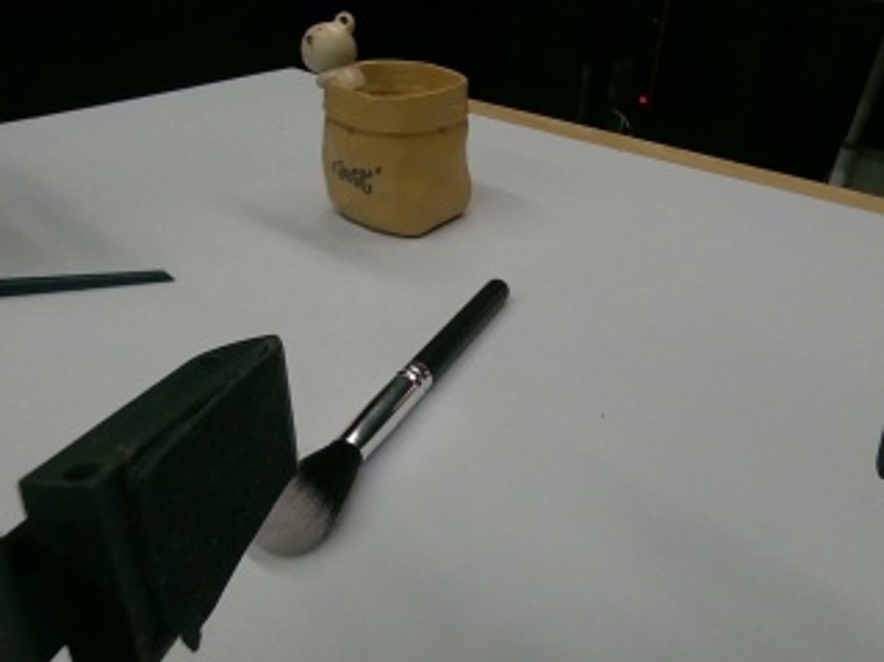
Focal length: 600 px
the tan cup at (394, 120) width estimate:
7.7 cm.
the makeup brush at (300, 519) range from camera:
16.6 cm.
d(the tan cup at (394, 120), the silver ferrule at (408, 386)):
14.9 cm.
